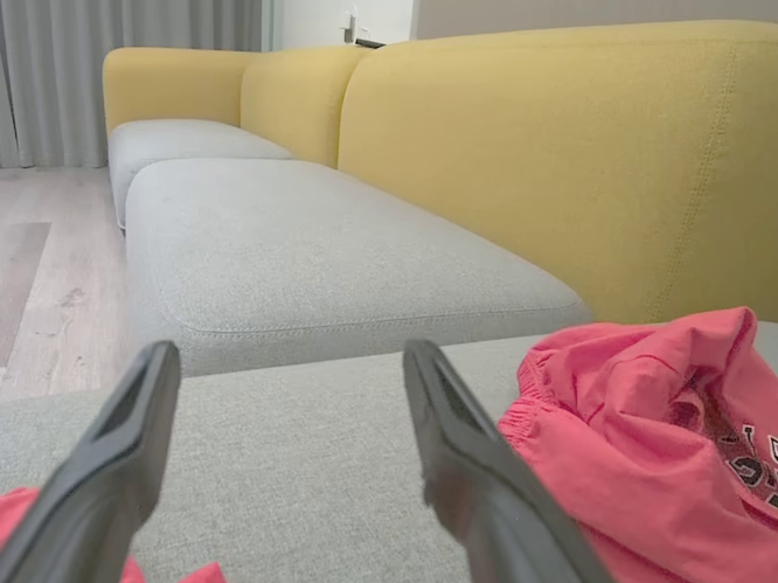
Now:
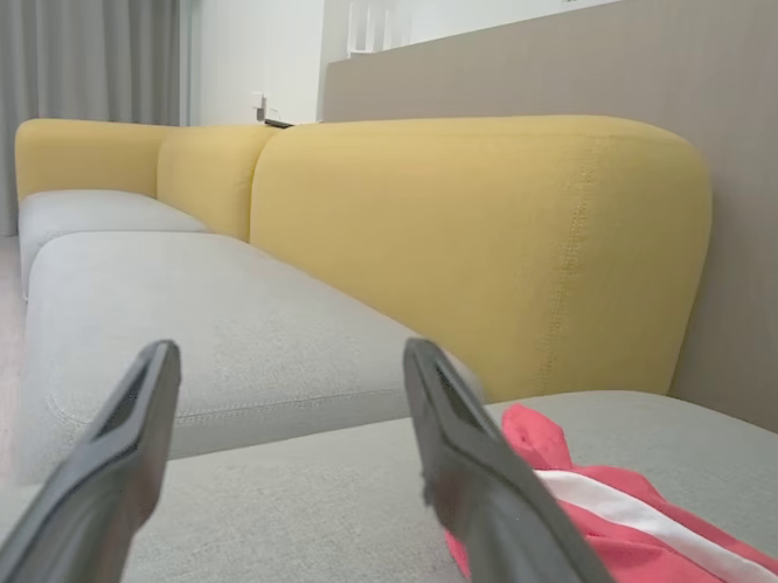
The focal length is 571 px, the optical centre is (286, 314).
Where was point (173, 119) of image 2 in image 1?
[255, 43]
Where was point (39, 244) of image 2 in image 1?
[131, 172]
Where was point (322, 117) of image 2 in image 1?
[417, 33]
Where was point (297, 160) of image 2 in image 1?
[390, 81]
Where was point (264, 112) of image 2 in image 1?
[353, 33]
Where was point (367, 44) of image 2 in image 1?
out of view
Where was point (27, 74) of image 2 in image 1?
[111, 1]
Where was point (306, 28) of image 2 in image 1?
out of view
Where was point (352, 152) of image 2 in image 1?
[454, 69]
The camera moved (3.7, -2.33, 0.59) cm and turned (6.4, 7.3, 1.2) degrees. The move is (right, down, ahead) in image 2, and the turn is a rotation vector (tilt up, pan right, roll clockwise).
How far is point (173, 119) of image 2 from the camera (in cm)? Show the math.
In image 1: (255, 43)
Lens distortion: small
Without the rotation = (255, 43) rotated by (-6.4, -7.3, -1.2) degrees = (179, 116)
Shift in x = 179 - 173 = 6 px, too small to triangulate
Estimated depth ~ 354.8 cm
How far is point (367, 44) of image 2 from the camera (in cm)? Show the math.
In image 1: out of view, so can't triangulate
Estimated depth ~ 185.5 cm
